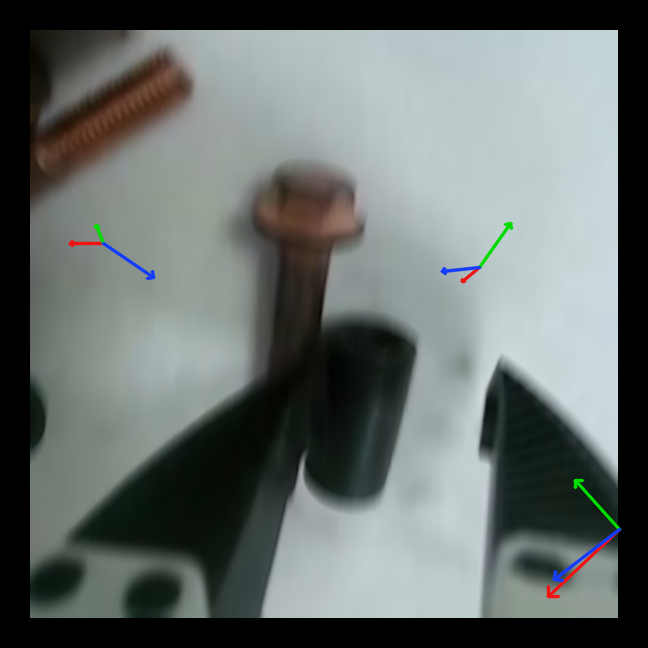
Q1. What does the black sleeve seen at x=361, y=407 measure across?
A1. It's about 1.9 centimeters across.

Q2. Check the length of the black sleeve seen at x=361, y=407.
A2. Roughly 4.2 centimeters at its longest.

